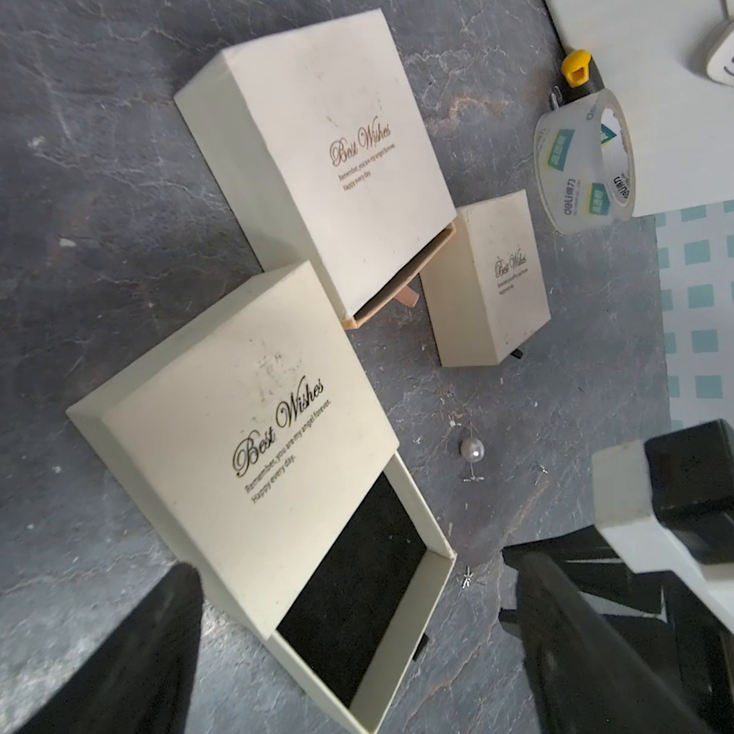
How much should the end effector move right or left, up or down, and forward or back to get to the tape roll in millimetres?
right: 176 millimetres, then up: 53 millimetres, then forward: 322 millimetres

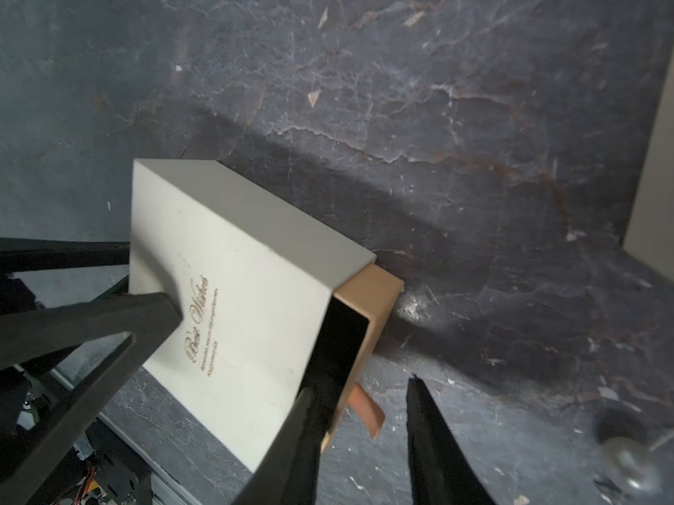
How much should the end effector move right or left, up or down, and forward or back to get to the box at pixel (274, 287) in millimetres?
left: 28 millimetres, then up: 35 millimetres, then forward: 15 millimetres

